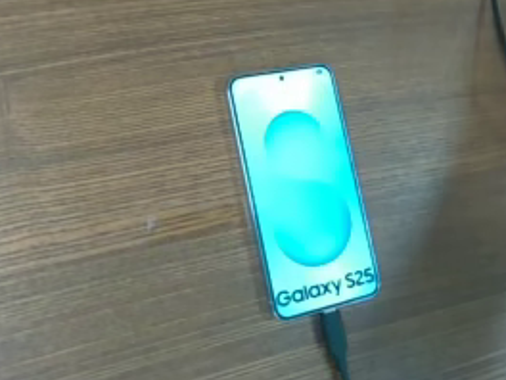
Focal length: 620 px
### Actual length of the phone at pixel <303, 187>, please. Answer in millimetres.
About 145 millimetres.

